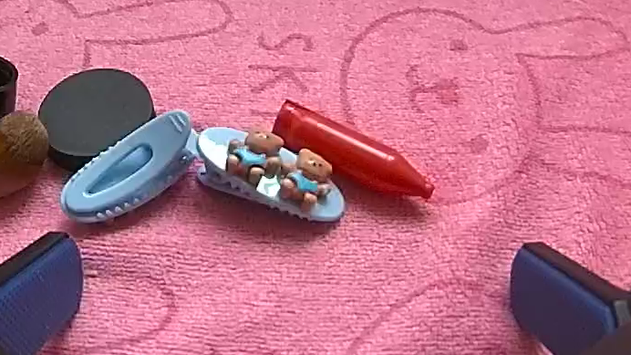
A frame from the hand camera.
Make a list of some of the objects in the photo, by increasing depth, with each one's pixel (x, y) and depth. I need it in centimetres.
- blue hair clip: [141, 165]; 16.6 cm
- blue hair clip: [213, 145]; 16.8 cm
- red crayon: [367, 161]; 17.0 cm
- black round cap: [87, 112]; 18.2 cm

